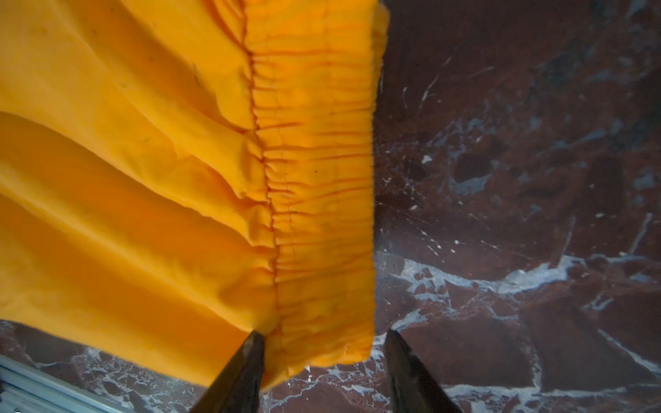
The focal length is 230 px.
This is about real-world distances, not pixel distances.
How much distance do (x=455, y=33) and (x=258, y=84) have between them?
8.9 centimetres

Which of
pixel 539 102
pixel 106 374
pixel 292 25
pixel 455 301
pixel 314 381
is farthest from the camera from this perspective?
pixel 106 374

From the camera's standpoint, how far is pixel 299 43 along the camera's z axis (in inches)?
3.24

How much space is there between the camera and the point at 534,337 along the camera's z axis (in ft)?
0.447

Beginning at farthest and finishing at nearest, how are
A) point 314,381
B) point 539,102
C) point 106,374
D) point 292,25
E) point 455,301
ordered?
point 106,374
point 314,381
point 455,301
point 539,102
point 292,25

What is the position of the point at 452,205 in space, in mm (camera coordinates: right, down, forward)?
(69, -1, 124)

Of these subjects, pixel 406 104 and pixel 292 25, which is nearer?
pixel 292 25

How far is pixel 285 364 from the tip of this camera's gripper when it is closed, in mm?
23

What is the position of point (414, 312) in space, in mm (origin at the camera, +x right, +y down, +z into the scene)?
(58, 62, 147)

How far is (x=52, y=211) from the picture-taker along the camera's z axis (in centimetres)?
11.0

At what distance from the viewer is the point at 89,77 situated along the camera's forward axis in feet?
0.323

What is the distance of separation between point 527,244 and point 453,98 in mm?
82

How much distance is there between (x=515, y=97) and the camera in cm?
10.5

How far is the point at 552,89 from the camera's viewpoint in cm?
10.1

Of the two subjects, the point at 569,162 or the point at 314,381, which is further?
the point at 314,381

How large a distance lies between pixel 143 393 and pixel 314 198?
0.968 ft

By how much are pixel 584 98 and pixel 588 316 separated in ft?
0.355

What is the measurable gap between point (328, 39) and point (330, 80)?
12 mm

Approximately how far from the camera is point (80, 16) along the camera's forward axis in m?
0.092

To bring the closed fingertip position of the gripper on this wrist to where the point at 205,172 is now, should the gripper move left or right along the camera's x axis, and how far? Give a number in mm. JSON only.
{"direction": "left", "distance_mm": 50}

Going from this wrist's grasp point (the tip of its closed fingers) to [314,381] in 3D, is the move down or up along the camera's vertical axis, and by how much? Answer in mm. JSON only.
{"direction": "down", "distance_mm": 78}

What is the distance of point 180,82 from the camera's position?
93 millimetres

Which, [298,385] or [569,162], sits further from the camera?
[298,385]

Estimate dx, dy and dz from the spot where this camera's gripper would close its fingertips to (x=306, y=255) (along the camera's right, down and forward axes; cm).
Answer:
(-0.6, -3.1, 0.7)

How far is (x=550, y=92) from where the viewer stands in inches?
4.01

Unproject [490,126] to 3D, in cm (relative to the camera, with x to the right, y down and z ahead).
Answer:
(8.0, -3.6, 11.0)

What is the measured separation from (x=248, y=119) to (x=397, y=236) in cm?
9.7
